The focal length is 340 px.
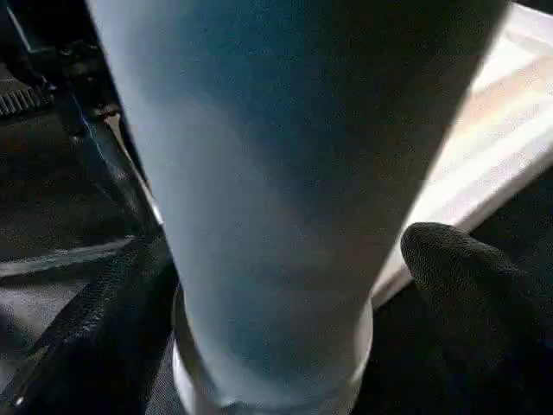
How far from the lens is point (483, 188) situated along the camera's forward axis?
7.07 inches

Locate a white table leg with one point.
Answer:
(285, 199)

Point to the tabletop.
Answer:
(510, 112)

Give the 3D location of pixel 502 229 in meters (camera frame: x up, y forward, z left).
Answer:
(-0.010, 0.180, -0.121)

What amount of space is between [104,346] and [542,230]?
217 millimetres

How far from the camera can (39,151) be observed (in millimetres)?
222

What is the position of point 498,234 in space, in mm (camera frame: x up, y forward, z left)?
(-13, 178, -118)

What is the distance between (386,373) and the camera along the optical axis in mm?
141

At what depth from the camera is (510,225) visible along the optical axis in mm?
183

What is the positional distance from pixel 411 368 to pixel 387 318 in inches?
0.88

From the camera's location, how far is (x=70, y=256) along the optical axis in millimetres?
174

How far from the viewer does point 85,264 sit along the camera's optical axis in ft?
0.559

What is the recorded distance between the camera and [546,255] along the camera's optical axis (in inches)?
6.99

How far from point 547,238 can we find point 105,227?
0.788ft

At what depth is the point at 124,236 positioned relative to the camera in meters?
0.181
